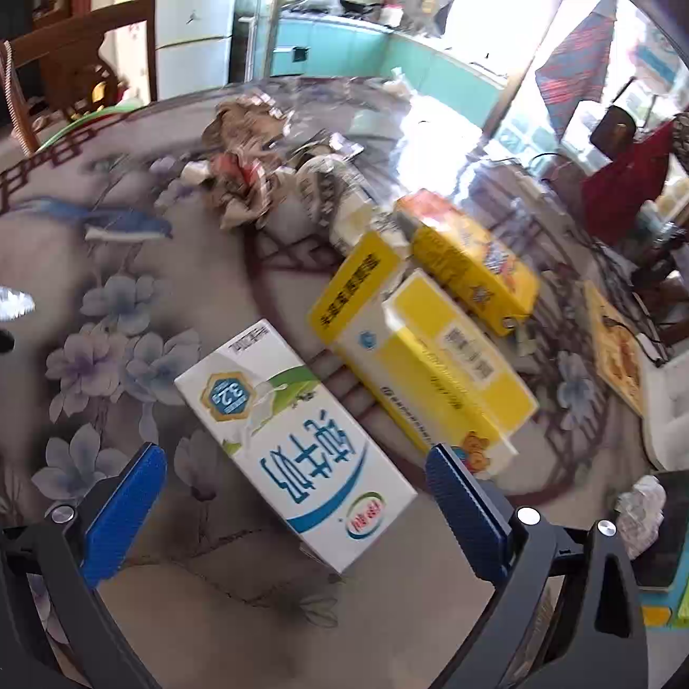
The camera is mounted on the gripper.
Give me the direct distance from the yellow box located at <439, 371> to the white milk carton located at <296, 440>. ~8.2cm
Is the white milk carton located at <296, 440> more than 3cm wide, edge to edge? yes
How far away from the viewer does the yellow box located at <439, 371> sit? ~15.7cm
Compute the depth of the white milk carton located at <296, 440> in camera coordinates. ~13.3cm
